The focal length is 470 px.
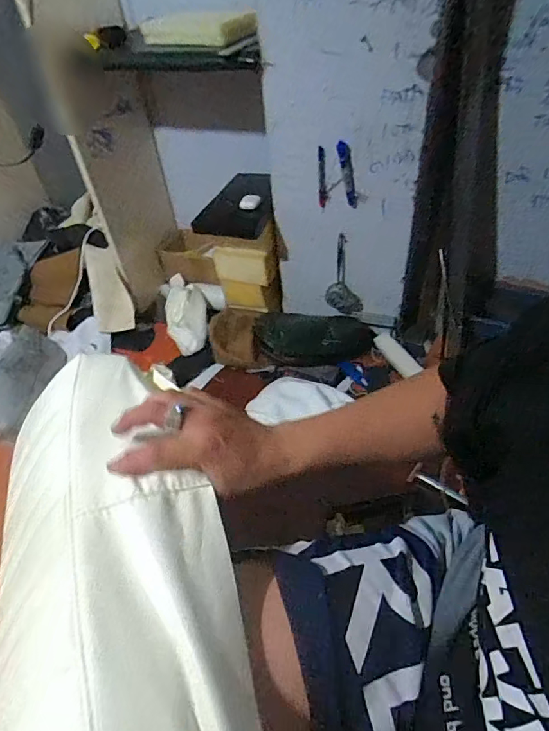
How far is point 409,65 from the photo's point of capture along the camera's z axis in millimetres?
913

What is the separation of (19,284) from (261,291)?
2.279ft

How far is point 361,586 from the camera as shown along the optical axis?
0.421m

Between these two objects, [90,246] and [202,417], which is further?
[90,246]

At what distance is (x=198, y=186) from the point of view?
4.393 feet

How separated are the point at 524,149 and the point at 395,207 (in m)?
0.394

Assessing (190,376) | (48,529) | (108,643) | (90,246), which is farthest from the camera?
(90,246)

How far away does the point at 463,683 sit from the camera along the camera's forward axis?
36.0 centimetres

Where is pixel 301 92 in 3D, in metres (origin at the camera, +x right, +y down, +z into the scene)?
(0.057, -0.566, 0.965)

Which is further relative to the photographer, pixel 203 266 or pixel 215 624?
pixel 203 266

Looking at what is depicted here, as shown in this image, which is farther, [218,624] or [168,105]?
[168,105]

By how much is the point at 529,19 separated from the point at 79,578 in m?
1.390

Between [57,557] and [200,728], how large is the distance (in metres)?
0.164

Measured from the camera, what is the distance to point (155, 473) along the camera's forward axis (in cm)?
41.7

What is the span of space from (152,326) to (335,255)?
547 mm

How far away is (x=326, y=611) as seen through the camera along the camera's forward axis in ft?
1.315

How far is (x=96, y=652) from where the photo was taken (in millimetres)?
319

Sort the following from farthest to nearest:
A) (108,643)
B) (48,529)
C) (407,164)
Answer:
(407,164)
(48,529)
(108,643)

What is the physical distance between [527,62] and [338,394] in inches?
34.05

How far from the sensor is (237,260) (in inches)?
46.37

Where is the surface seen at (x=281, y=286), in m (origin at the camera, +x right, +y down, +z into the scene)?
(0.019, -0.204, 1.208)

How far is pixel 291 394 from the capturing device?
3.456 feet

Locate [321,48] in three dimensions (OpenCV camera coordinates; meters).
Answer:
(0.088, -0.589, 0.866)
